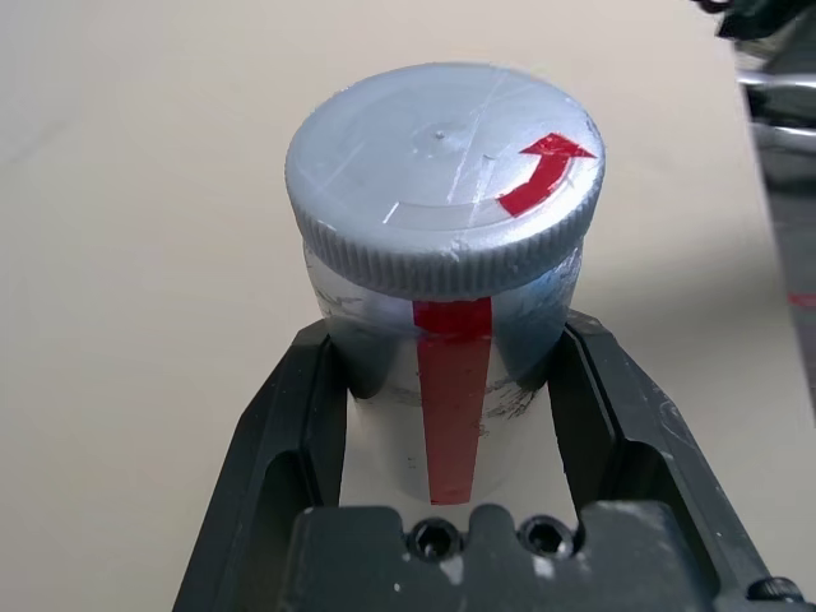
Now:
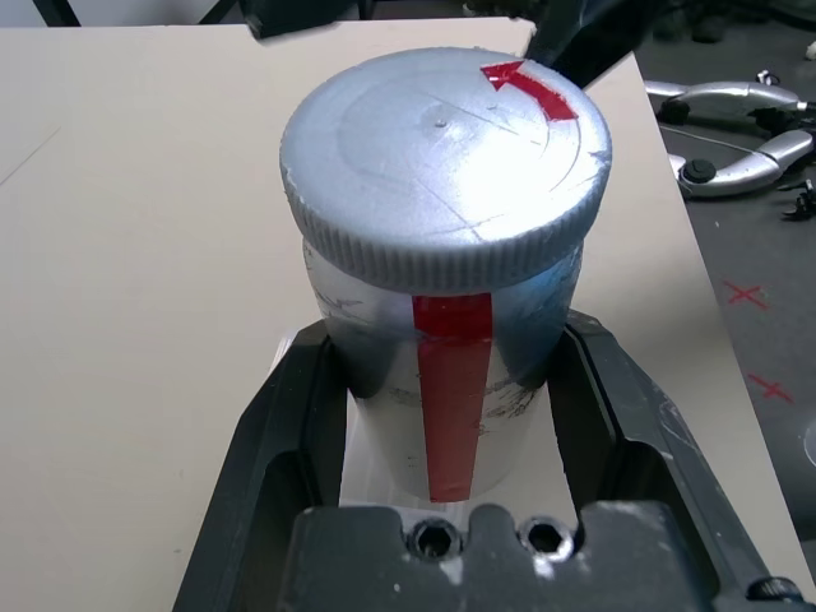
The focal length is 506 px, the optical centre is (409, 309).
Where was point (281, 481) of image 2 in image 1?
on the gripper
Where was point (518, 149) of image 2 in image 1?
moved
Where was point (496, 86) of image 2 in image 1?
moved
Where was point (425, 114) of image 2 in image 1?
moved
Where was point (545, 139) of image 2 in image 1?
moved
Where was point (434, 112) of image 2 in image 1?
moved
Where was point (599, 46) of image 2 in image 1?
moved
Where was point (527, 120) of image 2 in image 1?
moved
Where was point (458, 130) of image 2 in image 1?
moved
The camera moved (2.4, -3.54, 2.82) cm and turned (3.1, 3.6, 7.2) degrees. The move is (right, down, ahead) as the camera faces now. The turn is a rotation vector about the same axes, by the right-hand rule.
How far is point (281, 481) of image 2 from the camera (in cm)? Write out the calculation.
Same point in image 1: it moves with the camera, so can't triangulate
Estimated depth: about 8.0 cm
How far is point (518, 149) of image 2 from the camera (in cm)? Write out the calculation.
Same point in image 1: it moved, so can't triangulate
Estimated depth: about 7.0 cm
